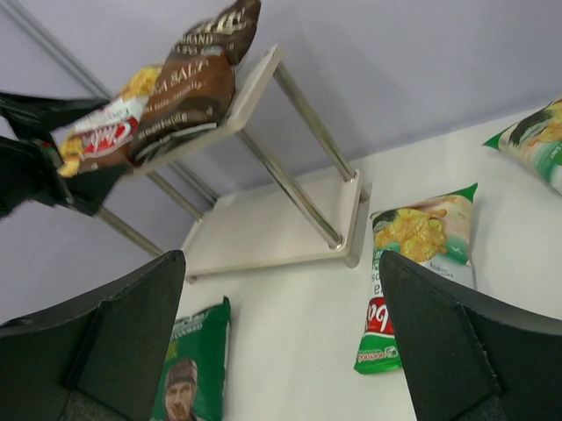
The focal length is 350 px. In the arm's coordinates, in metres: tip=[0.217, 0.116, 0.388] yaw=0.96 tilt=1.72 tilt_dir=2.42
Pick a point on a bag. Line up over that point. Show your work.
Bag: at (428, 231)
Spot straight below the gripper: below the image
Offset right in the image: about 0.044 m
Offset up in the image: about 0.238 m
Image right, in the arm's axes = (cos(yaw), sin(yaw)) = (cos(0.96), sin(0.96)) = (0.574, 0.819)
Image up, in the arm's axes = (-sin(yaw), cos(yaw)) = (-0.819, 0.574)
Move = offset right * image right + offset up * image up = 0.044 * (0.574, 0.819) + 0.238 * (-0.819, 0.574) = (-0.170, 0.173) m
New position = tip + move = (0.217, 0.116) + (-0.170, 0.173) = (0.047, 0.289) m
Length of the move = sqrt((-0.170)^2 + 0.173^2) = 0.243 m
Lined up before the move (within 0.02 m)? 0.243 >= 0.02, so no
